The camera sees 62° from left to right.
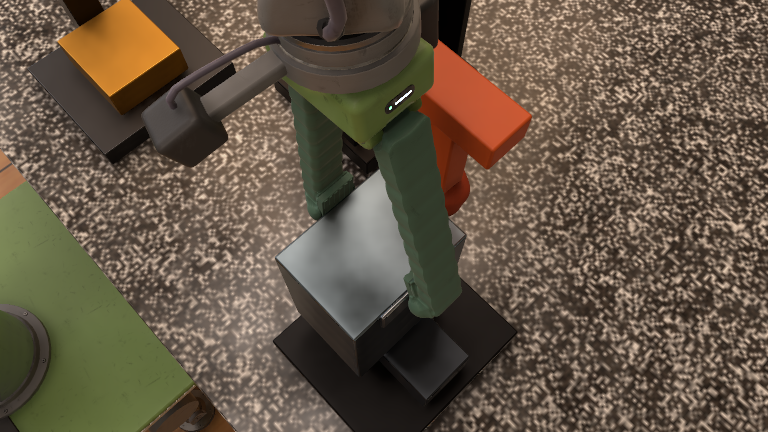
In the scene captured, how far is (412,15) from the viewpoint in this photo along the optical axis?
27.7cm

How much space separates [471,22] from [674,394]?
20.34 inches

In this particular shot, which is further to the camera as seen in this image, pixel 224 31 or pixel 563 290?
pixel 224 31

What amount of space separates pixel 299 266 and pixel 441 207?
0.492 feet

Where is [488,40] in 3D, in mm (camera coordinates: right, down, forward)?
(137, -231, 847)

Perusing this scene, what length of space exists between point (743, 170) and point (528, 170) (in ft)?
0.85

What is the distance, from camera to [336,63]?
0.875ft

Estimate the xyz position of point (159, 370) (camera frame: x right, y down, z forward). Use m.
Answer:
(-0.373, 0.257, 1.070)

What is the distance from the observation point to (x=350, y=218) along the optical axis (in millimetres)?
501

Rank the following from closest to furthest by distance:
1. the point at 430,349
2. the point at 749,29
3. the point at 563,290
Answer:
the point at 430,349, the point at 563,290, the point at 749,29

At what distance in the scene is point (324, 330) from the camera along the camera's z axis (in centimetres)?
55.8

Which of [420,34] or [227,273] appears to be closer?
[420,34]

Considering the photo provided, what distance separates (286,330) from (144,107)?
329 millimetres

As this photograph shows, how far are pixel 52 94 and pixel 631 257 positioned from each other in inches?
27.93

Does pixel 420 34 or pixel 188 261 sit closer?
pixel 420 34

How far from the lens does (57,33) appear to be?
2.779ft

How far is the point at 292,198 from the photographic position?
75.3 cm

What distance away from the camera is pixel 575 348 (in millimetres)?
684

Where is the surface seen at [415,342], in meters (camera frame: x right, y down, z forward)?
(0.030, 0.121, 0.615)

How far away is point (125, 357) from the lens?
107.8 cm

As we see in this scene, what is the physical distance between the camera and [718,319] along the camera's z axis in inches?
27.46

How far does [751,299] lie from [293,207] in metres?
0.52

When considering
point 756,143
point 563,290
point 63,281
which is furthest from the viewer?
point 63,281
